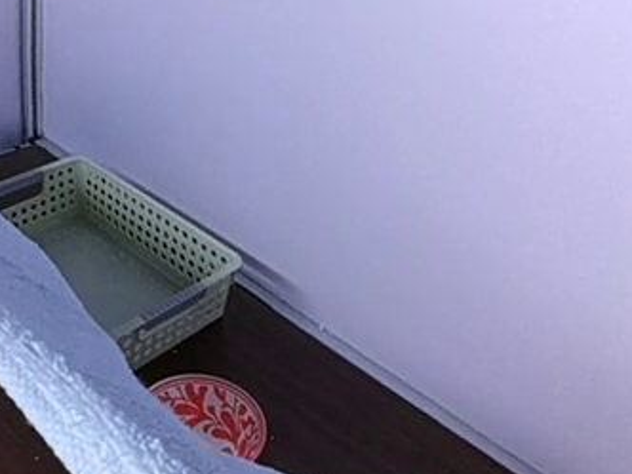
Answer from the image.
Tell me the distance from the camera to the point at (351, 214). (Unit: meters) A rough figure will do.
0.67 metres or so.
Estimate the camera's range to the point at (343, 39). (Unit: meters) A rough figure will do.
It's 0.61 metres away.
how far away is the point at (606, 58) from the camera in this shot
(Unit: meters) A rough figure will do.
Roughly 0.47 metres from the viewpoint.
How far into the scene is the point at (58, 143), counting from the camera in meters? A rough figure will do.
Around 0.99 metres.
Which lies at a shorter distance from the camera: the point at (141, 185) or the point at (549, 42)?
The point at (549, 42) is in front.
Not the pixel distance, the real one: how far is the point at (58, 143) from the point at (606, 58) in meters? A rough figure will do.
Somewhere around 0.83 metres.
